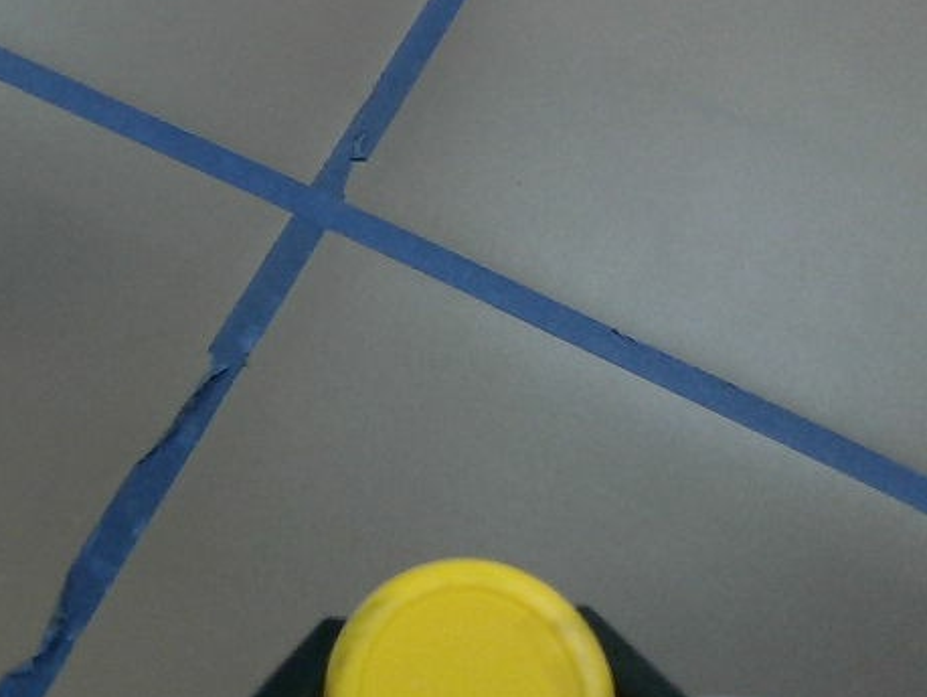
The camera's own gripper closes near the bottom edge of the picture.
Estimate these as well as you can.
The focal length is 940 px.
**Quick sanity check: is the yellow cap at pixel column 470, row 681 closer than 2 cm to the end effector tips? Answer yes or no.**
no

